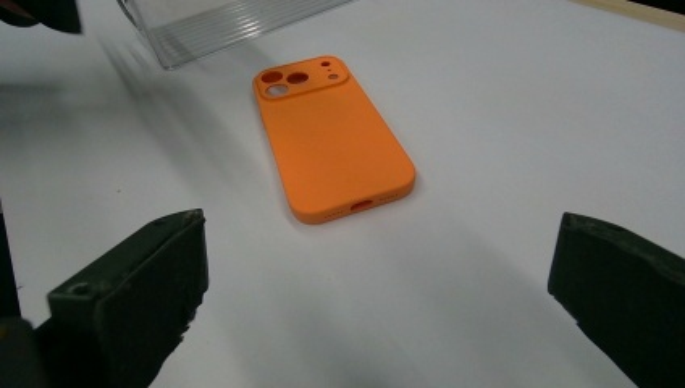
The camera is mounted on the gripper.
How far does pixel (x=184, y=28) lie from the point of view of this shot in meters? 0.376 meters.
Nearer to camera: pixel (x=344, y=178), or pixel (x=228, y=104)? Pixel (x=344, y=178).
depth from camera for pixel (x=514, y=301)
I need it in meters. 0.157 meters.
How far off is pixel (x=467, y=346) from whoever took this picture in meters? 0.146 meters.
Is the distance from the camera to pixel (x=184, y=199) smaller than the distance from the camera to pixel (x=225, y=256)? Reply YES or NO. NO.
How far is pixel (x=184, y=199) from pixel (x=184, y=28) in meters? 0.254 meters.
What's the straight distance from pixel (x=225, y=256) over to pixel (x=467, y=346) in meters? 0.125 meters.
